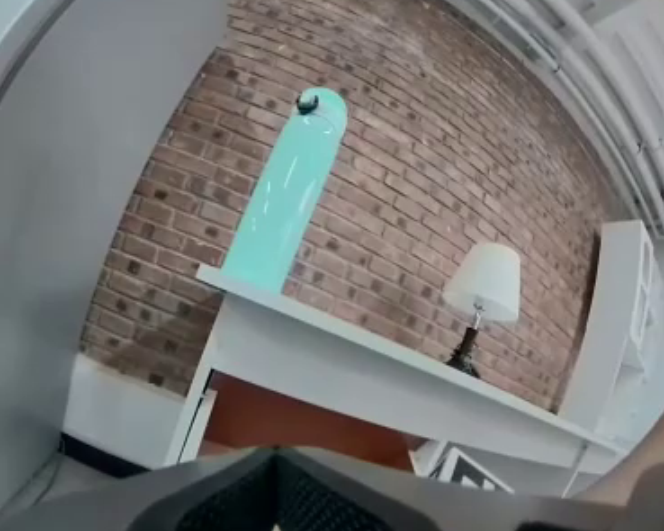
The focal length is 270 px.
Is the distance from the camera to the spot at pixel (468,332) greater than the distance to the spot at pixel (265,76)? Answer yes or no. No.
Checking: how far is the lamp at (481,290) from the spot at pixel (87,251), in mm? 939 millimetres.
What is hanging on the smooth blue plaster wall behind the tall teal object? The wall behind the teal object is not smooth blue plaster but brown brick, and nothing is seen hanging on it there.
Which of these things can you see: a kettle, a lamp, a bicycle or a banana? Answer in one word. Lamp
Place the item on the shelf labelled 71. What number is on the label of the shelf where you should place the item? The shelf is labelled 71.
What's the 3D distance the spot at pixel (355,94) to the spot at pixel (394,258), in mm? 591 millimetres.
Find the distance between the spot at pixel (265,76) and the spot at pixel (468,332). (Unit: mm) 1001 millimetres.
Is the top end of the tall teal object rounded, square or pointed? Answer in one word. Rounded
